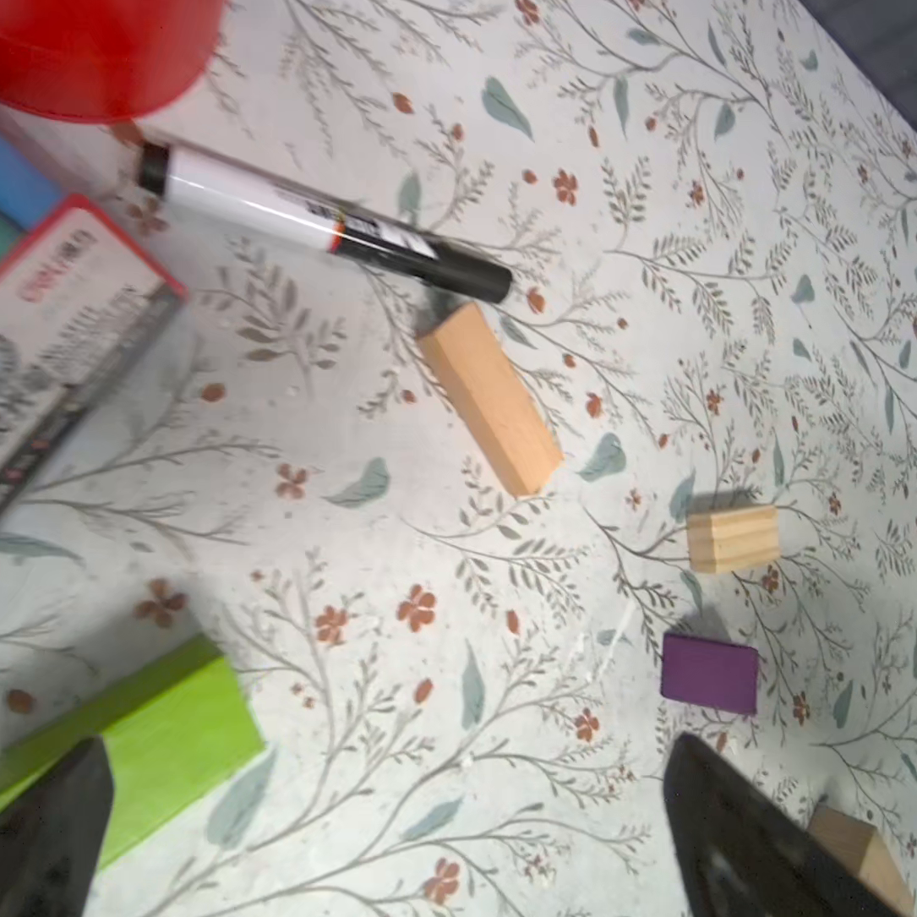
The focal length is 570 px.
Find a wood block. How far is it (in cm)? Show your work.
Pixel: (462, 350)
Opposite edges: (445, 320), (541, 487)
Apparent size = √((541 - 445)² + (487 - 320)²) = 193 px
Actual size ≈ 7.6 cm
Depth = focal length · actual size / apparent size = 570 · 7.6 / 193 = 22.4 cm
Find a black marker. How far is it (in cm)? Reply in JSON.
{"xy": [197, 181], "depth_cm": 17.8}
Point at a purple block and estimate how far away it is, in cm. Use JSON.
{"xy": [710, 670], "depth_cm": 27.9}
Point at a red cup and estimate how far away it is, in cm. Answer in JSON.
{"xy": [79, 23], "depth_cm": 14.3}
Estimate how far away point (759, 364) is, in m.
0.349
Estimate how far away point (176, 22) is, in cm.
15.8
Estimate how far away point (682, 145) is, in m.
0.330
